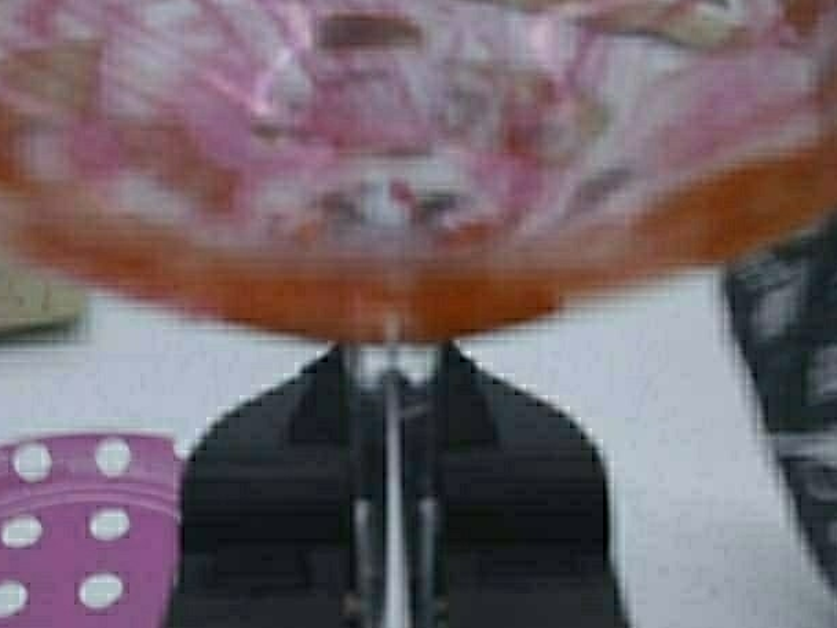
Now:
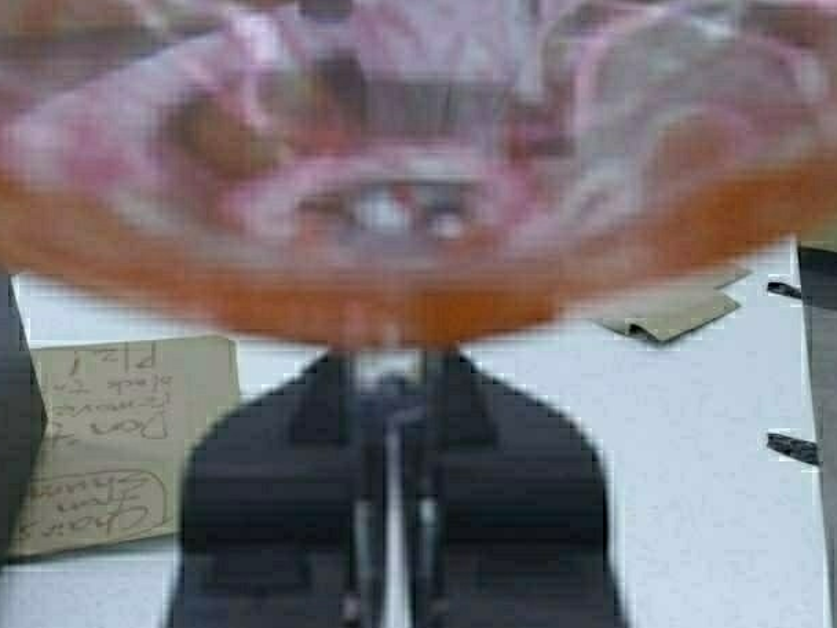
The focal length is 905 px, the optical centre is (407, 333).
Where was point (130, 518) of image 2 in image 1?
[7, 308]
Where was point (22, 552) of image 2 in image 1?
out of view
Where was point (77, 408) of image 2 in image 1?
out of view
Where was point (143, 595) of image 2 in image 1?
[23, 387]
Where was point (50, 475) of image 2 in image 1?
out of view
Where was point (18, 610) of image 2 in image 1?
out of view
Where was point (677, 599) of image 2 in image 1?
[700, 372]
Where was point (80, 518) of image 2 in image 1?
out of view
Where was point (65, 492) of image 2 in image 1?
out of view
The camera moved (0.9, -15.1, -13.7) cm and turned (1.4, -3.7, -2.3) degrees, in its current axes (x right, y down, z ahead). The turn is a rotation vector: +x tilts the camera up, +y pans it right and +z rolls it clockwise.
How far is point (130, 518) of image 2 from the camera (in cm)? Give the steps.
Match in image 1: (7, 308)
Lens distortion: small
With the camera's turn undone = (7, 308) rotated by (-1.4, 3.7, 2.3) degrees = (76, 316)
Parallax in y = 316 - 518 = -202 px
Pixels from centre = 316 - 333 = -17 px
Depth = (focal length · move down - pixels from centre · move ahead) / parallax = (905 · (-15.1) - (-17) · (-13.7)) / (-202) = (-13665.5 - 232.9) / (-202) = -13898.4 / (-202) = 68.8 cm
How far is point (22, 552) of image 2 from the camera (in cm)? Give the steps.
Match in image 1: out of view, so can't triangulate
Estimated depth ≈ 65.5 cm
